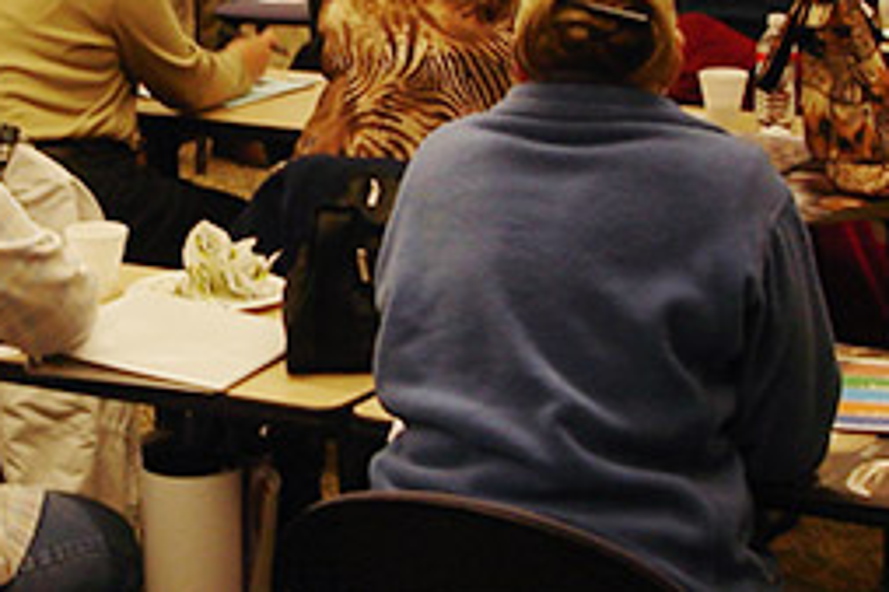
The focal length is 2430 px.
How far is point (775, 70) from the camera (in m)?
4.105
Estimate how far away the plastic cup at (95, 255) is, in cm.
314.1
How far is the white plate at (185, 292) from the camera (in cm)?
324.4
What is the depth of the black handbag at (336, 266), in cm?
290.8
